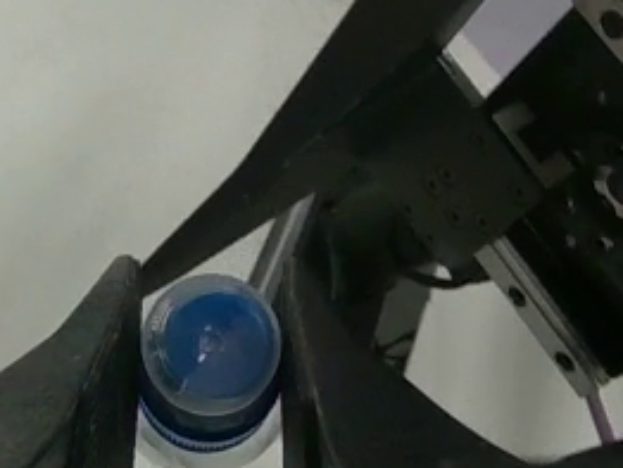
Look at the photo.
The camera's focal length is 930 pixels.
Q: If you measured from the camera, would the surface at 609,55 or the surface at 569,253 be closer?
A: The surface at 609,55
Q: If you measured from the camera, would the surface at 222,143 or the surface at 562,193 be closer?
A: The surface at 562,193
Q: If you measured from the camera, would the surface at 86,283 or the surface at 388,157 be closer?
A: The surface at 388,157
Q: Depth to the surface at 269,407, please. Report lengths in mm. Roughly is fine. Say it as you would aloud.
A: One hundred twenty-three millimetres
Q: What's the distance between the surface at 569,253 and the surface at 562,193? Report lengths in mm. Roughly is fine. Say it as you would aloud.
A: Twenty millimetres
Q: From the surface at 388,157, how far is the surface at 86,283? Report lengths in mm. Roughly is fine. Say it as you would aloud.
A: Two hundred forty-two millimetres
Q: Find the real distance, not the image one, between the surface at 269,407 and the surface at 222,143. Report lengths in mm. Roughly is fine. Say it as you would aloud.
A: Four hundred thirty-two millimetres
